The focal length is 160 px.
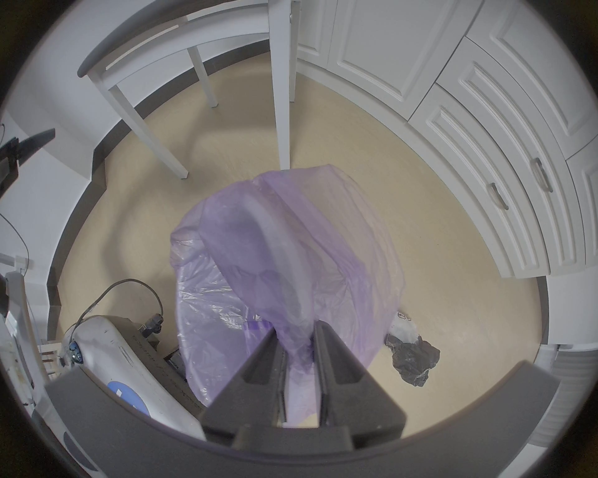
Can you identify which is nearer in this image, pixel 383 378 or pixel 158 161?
pixel 383 378

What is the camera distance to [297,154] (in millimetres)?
466

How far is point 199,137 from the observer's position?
47.4 cm

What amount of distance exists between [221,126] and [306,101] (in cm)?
34.6

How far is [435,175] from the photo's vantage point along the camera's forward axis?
18.96 inches

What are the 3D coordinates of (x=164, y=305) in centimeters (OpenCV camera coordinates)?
(-38.2, 18.7, 35.6)

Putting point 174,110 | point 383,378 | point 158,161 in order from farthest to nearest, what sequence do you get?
point 174,110
point 158,161
point 383,378

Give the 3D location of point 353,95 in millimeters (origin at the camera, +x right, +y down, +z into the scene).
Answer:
(226, -593, 505)

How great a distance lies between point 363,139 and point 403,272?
46.3 centimetres

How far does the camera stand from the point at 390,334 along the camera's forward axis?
330 mm

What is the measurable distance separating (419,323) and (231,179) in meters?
0.700

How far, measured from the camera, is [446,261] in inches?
16.27

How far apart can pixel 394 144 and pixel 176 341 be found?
3.174ft

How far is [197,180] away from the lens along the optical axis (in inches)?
17.16

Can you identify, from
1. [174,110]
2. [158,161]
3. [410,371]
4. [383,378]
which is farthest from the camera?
[174,110]

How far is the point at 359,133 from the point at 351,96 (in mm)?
214

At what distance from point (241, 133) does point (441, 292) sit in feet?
2.773

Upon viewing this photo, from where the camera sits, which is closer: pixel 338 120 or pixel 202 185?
pixel 202 185

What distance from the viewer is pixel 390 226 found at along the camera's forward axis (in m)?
0.429

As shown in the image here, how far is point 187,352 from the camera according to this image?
14.1 cm

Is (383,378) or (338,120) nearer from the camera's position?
(383,378)

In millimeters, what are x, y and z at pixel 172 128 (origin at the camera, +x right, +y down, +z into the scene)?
(-537, -470, 487)

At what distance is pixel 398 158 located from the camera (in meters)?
0.486
